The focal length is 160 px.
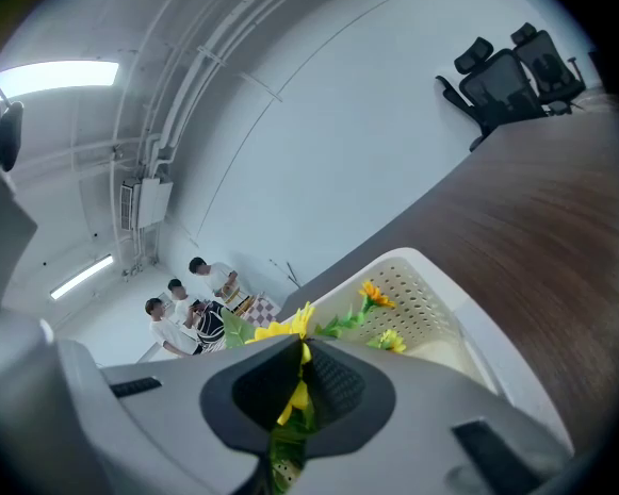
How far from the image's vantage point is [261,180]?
5.530 feet

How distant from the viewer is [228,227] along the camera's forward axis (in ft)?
6.84

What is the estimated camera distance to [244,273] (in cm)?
237.9

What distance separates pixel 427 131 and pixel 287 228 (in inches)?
68.32

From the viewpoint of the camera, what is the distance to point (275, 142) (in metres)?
1.47

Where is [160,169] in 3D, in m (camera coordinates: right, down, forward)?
(-2.056, -1.108, 1.599)

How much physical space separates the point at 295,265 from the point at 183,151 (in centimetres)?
229.8

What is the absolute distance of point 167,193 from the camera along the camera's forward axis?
1.84m

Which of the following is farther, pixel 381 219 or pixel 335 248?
pixel 335 248

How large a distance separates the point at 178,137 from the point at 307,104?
142.7 centimetres

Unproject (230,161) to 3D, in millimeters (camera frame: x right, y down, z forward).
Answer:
(-928, -1039, 1665)

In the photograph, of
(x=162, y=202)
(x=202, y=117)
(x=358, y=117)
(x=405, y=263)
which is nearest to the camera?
(x=405, y=263)

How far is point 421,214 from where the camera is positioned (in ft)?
1.32

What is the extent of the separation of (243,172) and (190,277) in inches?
103.99

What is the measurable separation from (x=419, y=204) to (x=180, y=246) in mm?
3512

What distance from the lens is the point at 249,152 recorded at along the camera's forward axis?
1.57 m

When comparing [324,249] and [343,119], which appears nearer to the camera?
[343,119]

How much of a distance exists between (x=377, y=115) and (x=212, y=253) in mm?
2842

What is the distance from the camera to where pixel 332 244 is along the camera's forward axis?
5.923 ft

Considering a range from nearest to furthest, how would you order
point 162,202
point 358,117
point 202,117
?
point 358,117 → point 202,117 → point 162,202

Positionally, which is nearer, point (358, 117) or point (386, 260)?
point (386, 260)

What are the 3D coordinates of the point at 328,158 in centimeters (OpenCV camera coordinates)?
(18.9, -85.5, 142.7)

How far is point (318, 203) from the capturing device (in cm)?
165.2
